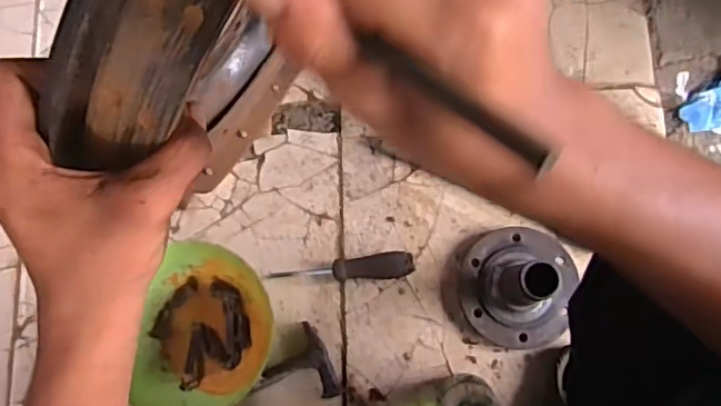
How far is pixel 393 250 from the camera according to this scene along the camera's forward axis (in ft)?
2.459

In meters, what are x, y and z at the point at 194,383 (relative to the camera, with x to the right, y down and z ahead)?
(-0.189, 0.205, 0.730)

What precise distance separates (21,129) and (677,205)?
267 mm

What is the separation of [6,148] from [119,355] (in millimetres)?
103

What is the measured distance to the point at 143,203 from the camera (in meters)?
0.268

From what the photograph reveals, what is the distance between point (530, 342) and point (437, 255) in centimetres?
14.1

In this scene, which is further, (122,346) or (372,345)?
(372,345)

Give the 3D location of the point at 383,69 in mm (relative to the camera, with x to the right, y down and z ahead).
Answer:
(7, -38, 182)

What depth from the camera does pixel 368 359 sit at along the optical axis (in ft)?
2.397

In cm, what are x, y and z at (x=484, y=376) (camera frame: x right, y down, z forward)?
(13.9, 19.4, 71.6)

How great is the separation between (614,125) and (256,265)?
1.878 ft

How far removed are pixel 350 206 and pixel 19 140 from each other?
1.700ft

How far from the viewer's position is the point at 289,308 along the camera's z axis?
0.748 metres

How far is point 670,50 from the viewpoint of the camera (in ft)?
2.551

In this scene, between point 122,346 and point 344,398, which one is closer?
point 122,346

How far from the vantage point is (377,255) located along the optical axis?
0.739 meters

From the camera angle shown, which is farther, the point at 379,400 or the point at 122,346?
the point at 379,400

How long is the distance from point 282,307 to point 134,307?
46.2cm

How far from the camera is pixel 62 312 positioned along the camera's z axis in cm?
28.1

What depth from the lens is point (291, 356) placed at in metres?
0.725

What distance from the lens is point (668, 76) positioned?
770mm
